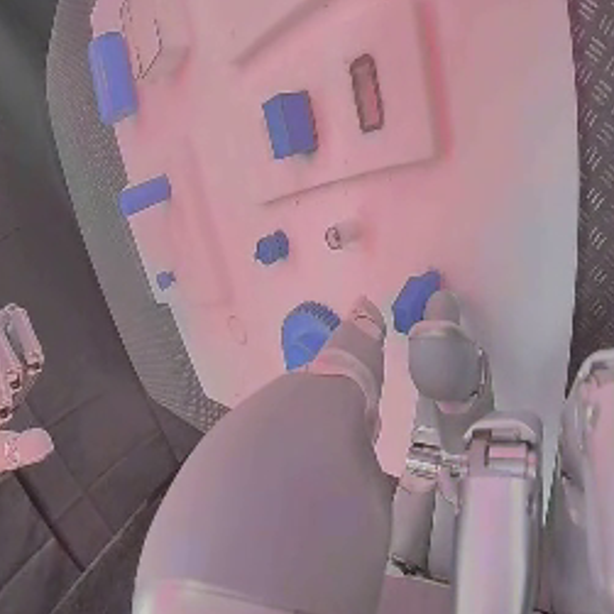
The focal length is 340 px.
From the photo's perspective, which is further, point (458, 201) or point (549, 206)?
point (458, 201)

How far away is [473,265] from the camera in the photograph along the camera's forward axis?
5.02 inches

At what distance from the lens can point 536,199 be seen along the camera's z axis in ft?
0.328

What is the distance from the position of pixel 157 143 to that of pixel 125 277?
11.30 inches

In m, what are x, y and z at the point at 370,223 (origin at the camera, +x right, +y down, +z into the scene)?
(0.030, -0.033, 0.158)

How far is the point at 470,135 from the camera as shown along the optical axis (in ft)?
0.362

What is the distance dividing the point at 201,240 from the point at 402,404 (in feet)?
0.586

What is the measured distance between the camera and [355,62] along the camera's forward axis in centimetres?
12.4

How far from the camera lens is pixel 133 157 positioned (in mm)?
311

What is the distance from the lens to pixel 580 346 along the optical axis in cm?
10.6

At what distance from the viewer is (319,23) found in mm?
134

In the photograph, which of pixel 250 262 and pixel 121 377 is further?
pixel 121 377

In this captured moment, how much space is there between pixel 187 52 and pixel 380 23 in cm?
14.7

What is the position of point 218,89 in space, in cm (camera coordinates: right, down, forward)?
(-5.7, -10.9, 19.4)

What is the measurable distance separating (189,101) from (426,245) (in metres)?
0.183

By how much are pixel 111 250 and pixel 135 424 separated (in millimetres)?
879

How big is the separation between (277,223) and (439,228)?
0.103 metres

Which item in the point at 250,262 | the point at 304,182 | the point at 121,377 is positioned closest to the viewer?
the point at 304,182

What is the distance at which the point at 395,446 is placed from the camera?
0.667 ft

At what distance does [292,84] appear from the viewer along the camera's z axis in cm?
15.1

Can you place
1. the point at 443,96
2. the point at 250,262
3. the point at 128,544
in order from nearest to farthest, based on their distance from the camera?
the point at 443,96 → the point at 250,262 → the point at 128,544

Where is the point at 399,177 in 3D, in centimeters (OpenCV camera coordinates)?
(3.9, -4.6, 13.8)

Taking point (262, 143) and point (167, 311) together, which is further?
point (167, 311)
